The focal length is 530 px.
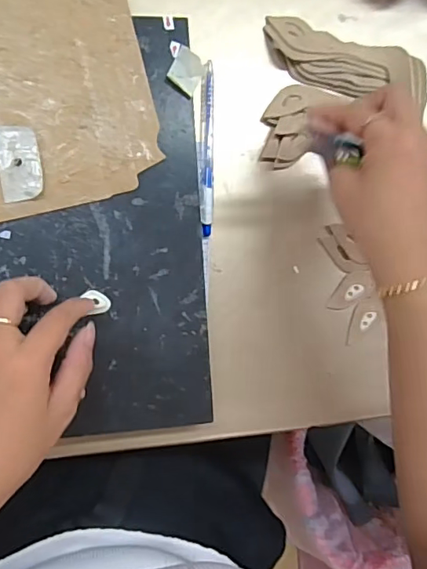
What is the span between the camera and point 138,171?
377 mm

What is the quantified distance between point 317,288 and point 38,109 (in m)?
0.257

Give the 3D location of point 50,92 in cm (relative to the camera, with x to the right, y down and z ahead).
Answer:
(-11.5, -13.5, 35.6)

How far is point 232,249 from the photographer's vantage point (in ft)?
1.396

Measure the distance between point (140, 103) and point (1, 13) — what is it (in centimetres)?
11.4

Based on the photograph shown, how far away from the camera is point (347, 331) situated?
0.451 metres

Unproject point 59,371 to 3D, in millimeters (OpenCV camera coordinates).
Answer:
(-98, 55, 321)

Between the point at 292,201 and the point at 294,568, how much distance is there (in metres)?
1.050

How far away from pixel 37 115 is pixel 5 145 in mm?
31

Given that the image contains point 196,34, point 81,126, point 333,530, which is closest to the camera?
point 81,126

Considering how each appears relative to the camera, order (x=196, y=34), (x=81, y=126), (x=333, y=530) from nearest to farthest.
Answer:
(x=81, y=126), (x=196, y=34), (x=333, y=530)

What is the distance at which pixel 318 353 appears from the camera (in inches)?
17.59

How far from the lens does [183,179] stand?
38.8 centimetres

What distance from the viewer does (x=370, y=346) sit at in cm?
45.4

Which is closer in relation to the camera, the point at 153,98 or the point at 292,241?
the point at 153,98

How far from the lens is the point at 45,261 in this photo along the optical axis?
35.9 centimetres

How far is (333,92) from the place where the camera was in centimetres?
44.4

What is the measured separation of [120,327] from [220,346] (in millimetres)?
89

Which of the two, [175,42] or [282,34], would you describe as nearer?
[175,42]

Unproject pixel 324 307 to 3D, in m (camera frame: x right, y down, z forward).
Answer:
(0.089, 0.018, 0.447)

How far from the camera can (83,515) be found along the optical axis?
15.40 inches

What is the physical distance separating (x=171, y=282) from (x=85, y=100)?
145mm
